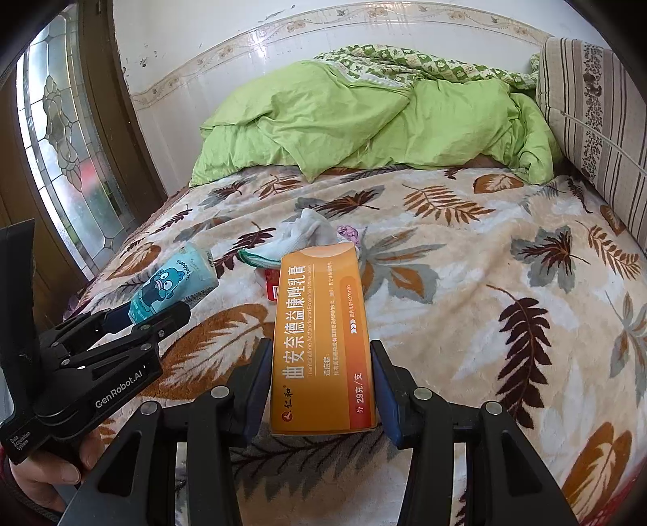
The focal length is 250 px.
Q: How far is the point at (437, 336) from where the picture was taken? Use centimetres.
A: Around 18.7cm.
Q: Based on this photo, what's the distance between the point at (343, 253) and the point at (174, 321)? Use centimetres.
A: Close to 12.8cm.
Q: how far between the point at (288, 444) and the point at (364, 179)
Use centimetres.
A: I'd say 47.4cm.
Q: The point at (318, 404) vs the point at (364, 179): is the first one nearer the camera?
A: yes
